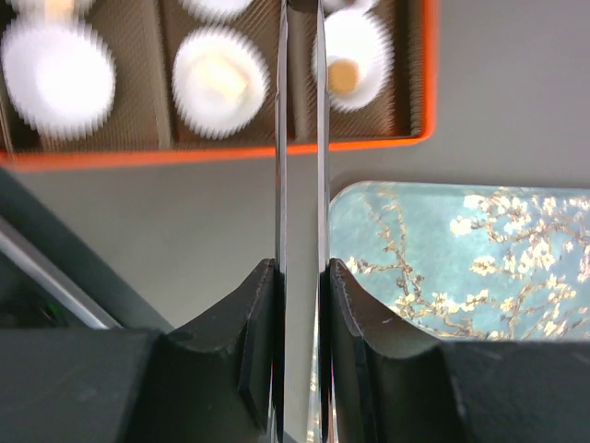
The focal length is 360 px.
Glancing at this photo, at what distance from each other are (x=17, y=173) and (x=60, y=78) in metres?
0.090

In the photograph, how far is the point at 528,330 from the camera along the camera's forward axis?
41.9 cm

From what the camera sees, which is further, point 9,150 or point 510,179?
point 510,179

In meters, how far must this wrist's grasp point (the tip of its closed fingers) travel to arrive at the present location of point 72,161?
0.191

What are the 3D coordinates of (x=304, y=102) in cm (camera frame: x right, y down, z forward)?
(0.4, -9.3, 28.0)

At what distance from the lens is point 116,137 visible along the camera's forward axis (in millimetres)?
277

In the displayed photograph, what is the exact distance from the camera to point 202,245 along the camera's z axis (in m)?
0.325

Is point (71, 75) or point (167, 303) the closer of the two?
point (71, 75)

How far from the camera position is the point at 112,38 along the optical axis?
26.4 cm

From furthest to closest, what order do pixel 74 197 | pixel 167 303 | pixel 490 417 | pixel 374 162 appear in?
pixel 374 162, pixel 167 303, pixel 74 197, pixel 490 417

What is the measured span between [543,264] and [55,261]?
501 mm

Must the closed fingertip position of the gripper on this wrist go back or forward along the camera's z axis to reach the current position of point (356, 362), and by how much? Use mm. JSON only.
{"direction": "back", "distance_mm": 82}

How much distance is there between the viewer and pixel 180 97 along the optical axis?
0.271 m

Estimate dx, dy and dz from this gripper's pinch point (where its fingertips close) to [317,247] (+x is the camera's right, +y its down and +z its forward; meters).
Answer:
(0.016, 0.006, 0.199)

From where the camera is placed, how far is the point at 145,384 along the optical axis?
0.036m

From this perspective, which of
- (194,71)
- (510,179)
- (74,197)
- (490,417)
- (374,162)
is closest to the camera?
(490,417)

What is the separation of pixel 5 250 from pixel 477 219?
438 mm

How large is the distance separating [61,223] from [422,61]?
328 mm

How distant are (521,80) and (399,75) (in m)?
0.154

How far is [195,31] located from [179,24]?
1.3 centimetres

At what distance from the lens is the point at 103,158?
247 mm

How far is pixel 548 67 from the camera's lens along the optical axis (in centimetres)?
37.8

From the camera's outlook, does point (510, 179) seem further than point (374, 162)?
Yes

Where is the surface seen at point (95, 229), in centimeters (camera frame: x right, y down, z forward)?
(-17.4, 0.6, 30.4)

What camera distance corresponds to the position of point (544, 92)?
38.1 cm

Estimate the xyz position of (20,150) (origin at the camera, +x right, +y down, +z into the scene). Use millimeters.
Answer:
(-189, -48, 241)

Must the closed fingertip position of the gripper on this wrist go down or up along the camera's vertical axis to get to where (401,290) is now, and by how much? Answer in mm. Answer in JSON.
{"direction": "down", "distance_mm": 51}
